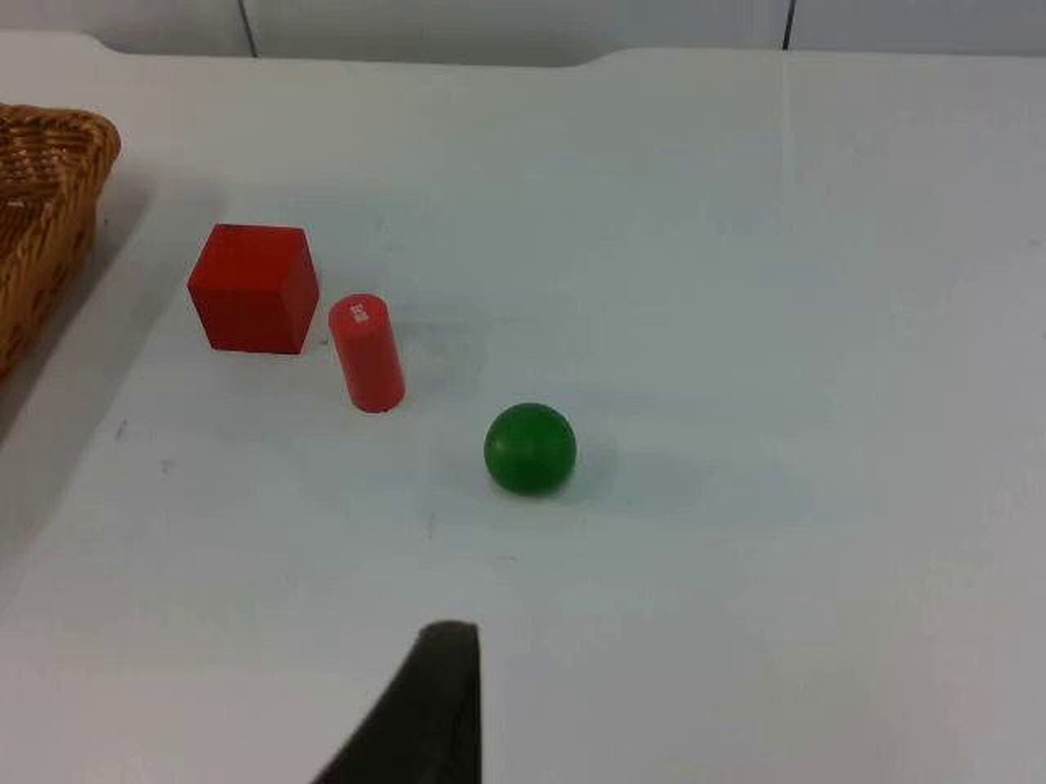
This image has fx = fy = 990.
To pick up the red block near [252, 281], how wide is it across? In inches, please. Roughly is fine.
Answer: 3 in
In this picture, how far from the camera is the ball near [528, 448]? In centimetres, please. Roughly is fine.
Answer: 44 cm
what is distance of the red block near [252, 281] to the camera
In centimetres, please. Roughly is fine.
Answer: 50 cm
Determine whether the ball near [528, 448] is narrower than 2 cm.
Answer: no
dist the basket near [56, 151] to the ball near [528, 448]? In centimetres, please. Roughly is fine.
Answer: 35 cm
